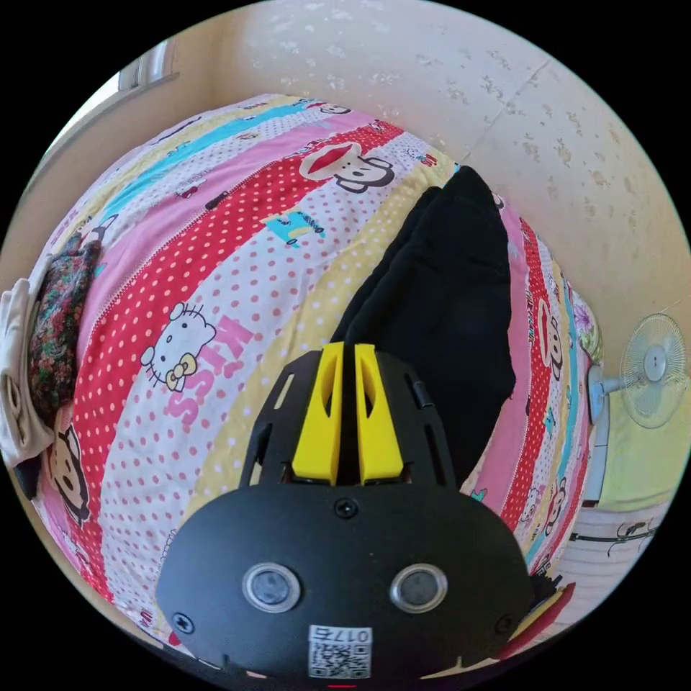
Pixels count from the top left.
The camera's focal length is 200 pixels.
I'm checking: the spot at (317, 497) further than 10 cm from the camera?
no

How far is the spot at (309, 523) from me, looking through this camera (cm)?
4.1 cm

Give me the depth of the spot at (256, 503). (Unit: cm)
4.4 cm

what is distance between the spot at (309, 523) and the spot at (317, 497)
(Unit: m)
0.008 m

